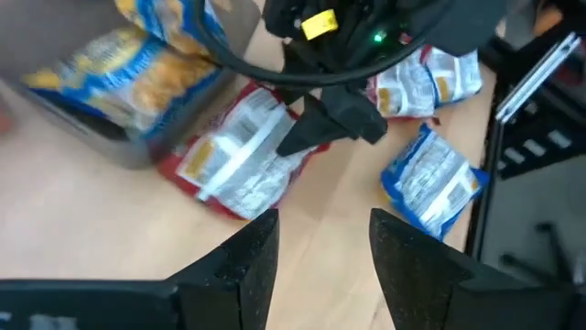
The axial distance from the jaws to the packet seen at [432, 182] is 0.22 metres.
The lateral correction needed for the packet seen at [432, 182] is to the right.
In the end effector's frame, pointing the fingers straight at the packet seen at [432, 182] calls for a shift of 0.15 metres right and 0.08 metres down.
